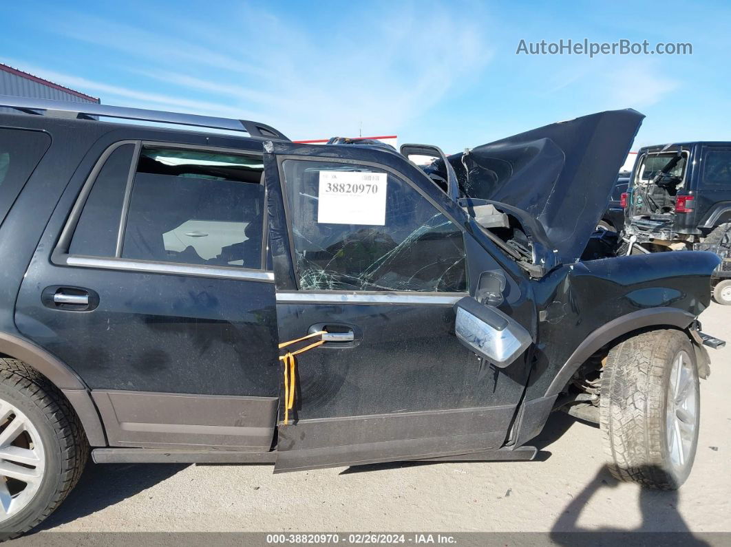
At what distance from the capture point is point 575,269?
2.74 metres

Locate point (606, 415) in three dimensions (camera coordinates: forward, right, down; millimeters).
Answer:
(2902, 1413, 837)

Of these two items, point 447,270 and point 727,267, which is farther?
point 727,267

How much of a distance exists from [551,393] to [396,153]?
5.12 ft

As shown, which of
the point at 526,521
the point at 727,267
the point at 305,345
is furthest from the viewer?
the point at 727,267

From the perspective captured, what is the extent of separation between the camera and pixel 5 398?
2.27 m

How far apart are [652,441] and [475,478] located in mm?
1026

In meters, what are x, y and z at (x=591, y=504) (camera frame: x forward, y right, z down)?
(2.81, 1.29, 1.32)

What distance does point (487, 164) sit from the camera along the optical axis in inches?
149

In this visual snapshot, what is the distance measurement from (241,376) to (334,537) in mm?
972

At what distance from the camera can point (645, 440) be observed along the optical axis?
2.80 meters

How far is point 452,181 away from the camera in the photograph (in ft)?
9.49

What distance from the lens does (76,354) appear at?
2230 mm

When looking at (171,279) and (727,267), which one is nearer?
(171,279)

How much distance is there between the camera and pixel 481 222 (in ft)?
9.43

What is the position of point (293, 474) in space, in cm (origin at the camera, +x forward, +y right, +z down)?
(307, -45, 125)

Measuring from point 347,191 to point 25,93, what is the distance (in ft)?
50.6

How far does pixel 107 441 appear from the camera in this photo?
239cm

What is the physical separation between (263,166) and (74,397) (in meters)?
1.40

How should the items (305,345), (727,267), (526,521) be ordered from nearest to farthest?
(305,345)
(526,521)
(727,267)

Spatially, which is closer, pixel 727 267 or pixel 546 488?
pixel 546 488

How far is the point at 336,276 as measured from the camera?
2.36 metres

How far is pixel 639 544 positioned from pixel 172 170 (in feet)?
10.4
